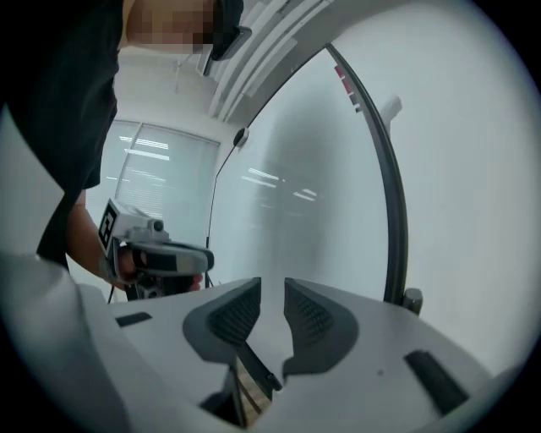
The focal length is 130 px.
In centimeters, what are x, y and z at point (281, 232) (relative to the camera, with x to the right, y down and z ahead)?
(2.1, 3.3, 25.7)

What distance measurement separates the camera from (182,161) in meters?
1.253

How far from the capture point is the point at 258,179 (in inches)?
14.81

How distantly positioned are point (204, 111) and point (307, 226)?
2105 millimetres

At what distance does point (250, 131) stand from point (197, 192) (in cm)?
114.6

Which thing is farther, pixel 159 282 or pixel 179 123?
pixel 179 123

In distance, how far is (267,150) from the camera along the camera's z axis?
1.152 feet

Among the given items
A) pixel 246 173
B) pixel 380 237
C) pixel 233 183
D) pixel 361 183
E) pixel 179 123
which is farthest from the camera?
pixel 179 123

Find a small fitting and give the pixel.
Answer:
(412, 301)

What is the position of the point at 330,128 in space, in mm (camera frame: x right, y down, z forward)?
(99, -147, 178)

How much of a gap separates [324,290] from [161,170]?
1725mm

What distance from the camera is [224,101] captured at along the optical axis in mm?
1270

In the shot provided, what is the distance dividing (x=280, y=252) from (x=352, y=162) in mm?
202

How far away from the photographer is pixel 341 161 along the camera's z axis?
163 mm

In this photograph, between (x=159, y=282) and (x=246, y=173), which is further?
(x=246, y=173)

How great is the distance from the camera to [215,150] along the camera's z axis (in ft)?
4.881

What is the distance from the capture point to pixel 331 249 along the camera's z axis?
6.40 inches

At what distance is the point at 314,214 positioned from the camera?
0.194 meters
